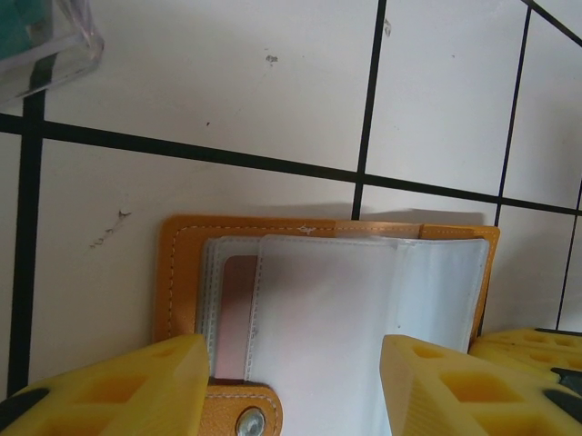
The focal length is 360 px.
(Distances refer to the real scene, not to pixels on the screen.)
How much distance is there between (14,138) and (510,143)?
0.677 feet

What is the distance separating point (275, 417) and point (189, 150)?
0.270 feet

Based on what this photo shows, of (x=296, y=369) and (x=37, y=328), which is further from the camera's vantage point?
(x=296, y=369)

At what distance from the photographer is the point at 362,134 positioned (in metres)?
0.131

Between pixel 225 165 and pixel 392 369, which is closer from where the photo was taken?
pixel 392 369

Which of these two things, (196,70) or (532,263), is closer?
(196,70)

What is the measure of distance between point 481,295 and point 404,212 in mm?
72

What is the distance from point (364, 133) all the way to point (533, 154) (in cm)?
12.8

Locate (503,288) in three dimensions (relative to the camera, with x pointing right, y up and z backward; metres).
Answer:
(0.120, -0.038, -0.199)

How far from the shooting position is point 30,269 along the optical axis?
83 millimetres

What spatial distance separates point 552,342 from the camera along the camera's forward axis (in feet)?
0.574

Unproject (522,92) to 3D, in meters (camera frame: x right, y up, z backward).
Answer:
(0.121, 0.067, -0.185)

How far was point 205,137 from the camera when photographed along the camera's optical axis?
101 mm

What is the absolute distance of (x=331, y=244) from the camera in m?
0.112

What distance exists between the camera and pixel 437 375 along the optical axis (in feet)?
0.225

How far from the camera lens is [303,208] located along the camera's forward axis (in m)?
0.121

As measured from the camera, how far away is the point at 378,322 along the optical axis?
0.419 feet

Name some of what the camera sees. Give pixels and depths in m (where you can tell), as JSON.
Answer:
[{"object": "clear plastic container", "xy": [55, 46]}, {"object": "pale pink-tan card", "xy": [235, 313], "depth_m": 0.102}]
